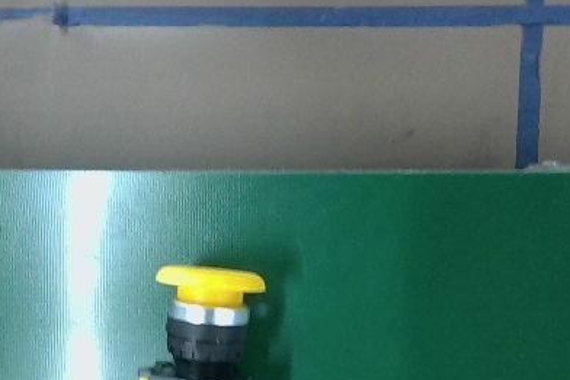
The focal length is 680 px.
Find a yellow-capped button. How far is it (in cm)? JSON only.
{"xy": [208, 286], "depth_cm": 24.5}
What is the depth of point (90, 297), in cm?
27.1
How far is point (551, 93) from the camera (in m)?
0.320
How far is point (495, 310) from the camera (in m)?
0.251
